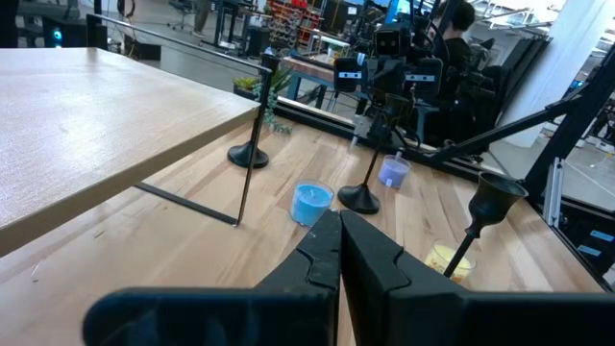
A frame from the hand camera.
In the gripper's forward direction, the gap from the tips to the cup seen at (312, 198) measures 27.3 centimeters.
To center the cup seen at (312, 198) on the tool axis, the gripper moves 0.7 centimeters to the left and 10.9 centimeters down.
